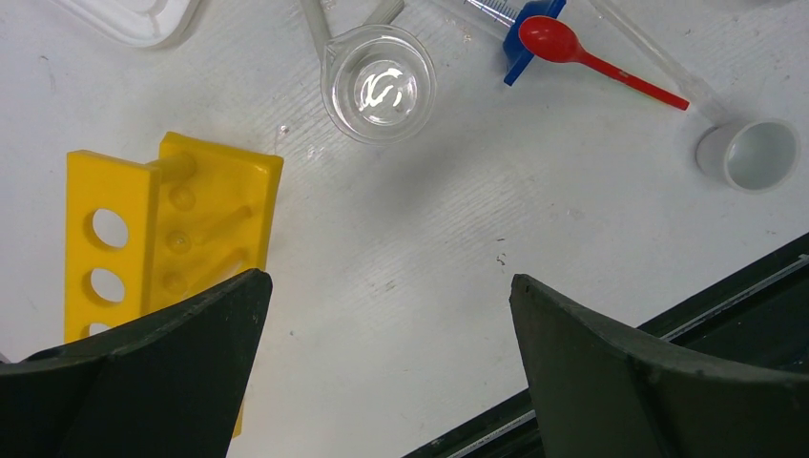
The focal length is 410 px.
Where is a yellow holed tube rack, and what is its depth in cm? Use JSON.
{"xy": [192, 200], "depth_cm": 27.4}
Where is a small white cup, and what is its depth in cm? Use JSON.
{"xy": [748, 153], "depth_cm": 26.5}
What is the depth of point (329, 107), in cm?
27.0
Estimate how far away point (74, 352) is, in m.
0.075
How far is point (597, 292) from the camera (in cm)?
31.0
